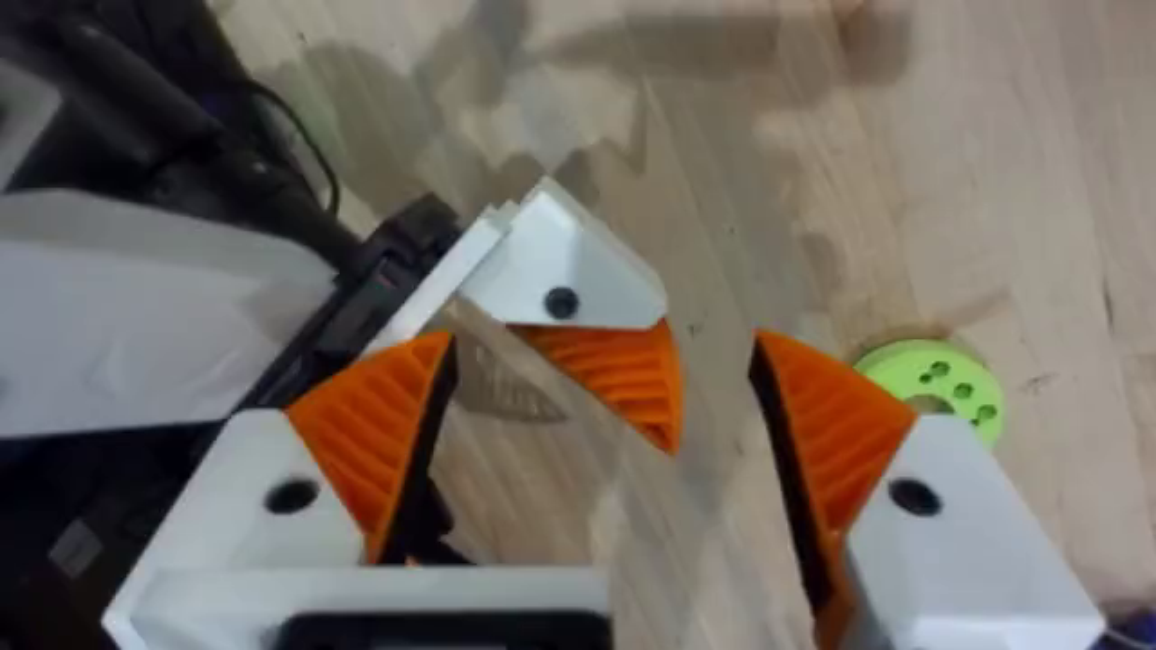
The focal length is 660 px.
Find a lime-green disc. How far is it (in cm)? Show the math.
Location: (925, 371)
Edge pixels: (879, 346), (1003, 414)
Size in pixels = sqrt((1003 - 879)^2 + (414 - 346)^2) = 141 px
Actual size ≈ 7.4 cm
Distance = focal length * actual size / size in pixels = 660 * 7.4 / 141 = 34.6 cm
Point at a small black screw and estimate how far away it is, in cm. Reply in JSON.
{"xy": [909, 490], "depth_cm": 11.9}
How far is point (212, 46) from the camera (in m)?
0.336
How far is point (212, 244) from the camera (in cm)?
15.8
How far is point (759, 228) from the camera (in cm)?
35.4
